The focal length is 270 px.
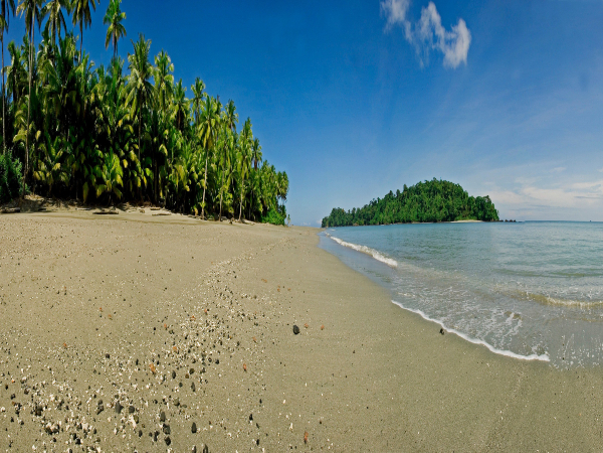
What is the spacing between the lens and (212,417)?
2746 mm

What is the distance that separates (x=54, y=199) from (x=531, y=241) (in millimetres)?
43211

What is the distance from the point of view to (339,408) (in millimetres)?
3020

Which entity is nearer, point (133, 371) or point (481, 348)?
point (133, 371)

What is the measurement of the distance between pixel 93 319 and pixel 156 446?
7.94 feet

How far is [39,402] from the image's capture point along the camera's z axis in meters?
2.65

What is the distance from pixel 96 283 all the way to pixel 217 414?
3.75 metres

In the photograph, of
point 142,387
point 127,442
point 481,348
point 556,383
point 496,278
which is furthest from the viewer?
point 496,278

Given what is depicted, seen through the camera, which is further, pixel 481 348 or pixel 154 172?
pixel 154 172

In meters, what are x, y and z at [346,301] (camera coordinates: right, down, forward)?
(1.08, 1.80, 6.44)

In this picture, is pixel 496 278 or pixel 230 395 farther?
pixel 496 278

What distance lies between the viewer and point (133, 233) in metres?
9.67

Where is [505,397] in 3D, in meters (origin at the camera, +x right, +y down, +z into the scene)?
(2.47, 2.06, 3.24)

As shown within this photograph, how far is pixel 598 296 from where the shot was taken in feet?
25.1

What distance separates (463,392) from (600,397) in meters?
1.64

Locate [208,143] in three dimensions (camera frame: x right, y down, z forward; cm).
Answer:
(-1010, -900, 2905)

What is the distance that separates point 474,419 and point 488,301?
521 centimetres

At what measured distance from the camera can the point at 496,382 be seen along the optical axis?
3.55 meters

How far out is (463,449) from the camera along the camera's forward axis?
2604 millimetres

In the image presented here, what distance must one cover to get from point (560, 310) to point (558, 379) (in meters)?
3.97

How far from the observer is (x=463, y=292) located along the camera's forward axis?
794cm

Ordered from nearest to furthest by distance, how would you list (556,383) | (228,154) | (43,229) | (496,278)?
1. (556,383)
2. (43,229)
3. (496,278)
4. (228,154)

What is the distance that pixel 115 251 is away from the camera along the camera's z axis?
269 inches
